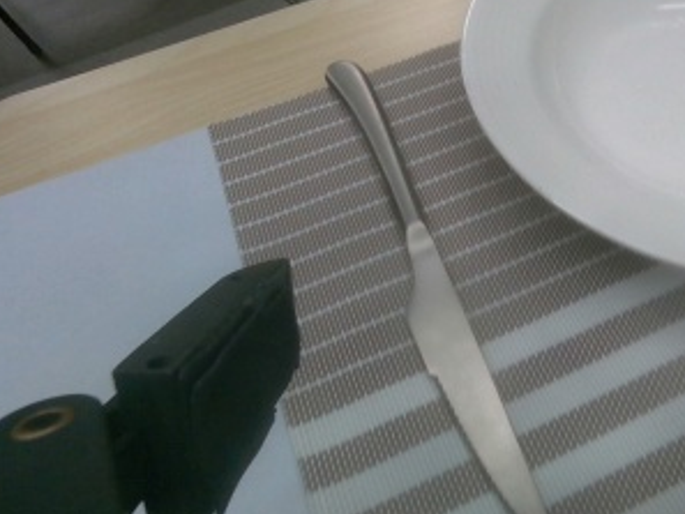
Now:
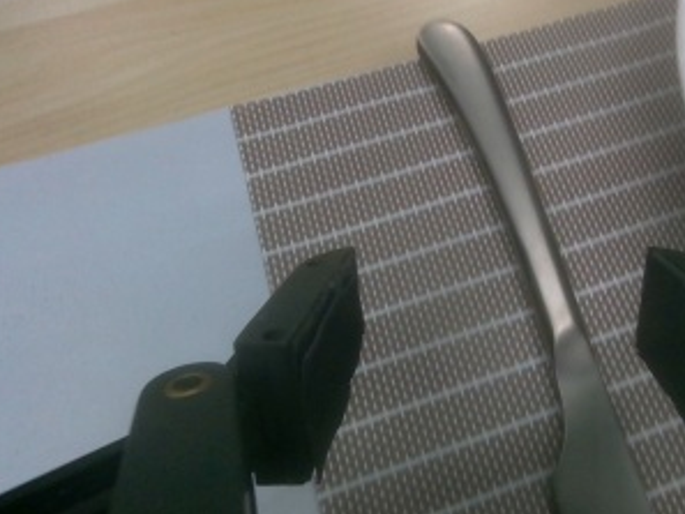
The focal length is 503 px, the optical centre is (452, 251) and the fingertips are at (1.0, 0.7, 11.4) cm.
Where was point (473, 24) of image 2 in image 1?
[368, 63]
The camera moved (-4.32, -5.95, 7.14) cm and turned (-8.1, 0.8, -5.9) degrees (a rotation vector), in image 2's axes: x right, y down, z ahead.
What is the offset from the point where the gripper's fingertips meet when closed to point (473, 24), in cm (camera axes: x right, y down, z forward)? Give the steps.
In image 1: (368, 63)
Lens distortion: small
Without the rotation = (368, 63) rotated by (8.1, -0.8, 5.9) degrees = (380, -32)
Disparity in x = 380 - 473 = -93 px
Pixels from centre = 380 - 452 = -72 px
Depth = (focal length · move right - pixels from centre · move ahead) / disparity = (503 · (-4.32) - (-72) · 7.14) / (-93) = (-2172.96 - (-514.08)) / (-93) = -1658.88 / (-93) = 17.8 cm
Right of the camera = (x - centre x) · depth / focal length = (473 - 452) · 17.8 / 503 = 0.7 cm
Down from the camera = (y - centre y) · depth / focal length = (24 - 251) · 17.8 / 503 = -8.0 cm
From the fingertips = (right, down, depth) - fingertips = (0.7, -8.0, 17.8) - (1.0, 0.7, 11.4) = (-0.3, -8.7, 6.4) cm
Would closing now pinch that exact spot? no
